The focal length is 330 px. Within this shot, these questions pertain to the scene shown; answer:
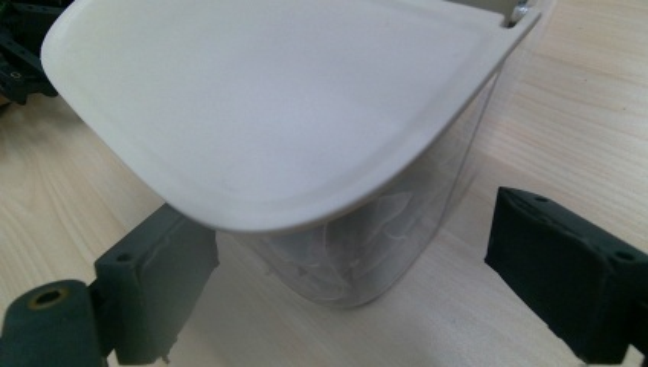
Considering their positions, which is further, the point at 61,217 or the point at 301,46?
the point at 61,217

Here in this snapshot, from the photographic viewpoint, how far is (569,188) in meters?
0.187

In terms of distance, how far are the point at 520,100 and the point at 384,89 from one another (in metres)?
0.195

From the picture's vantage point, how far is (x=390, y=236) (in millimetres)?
115

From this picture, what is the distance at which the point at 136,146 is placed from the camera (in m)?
0.089

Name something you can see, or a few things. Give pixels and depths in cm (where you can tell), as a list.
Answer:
- clear wall (358,260)
- white lid (268,106): 8.9 cm

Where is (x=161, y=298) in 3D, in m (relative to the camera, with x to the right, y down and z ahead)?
(-0.032, 0.023, 0.066)

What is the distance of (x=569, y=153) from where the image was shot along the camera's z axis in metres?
0.201

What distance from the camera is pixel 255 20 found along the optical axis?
0.112 meters

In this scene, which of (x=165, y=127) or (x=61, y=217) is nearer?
(x=165, y=127)

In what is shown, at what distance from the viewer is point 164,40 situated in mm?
116

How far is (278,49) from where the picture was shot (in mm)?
101

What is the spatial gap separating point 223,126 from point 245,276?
0.116 metres

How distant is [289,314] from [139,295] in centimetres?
11.7

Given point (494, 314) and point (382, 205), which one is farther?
point (494, 314)

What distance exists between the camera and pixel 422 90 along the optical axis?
0.079 metres

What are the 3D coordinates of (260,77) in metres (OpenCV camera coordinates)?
(-0.018, -0.031, 0.096)

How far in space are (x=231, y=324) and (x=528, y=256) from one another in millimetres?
140
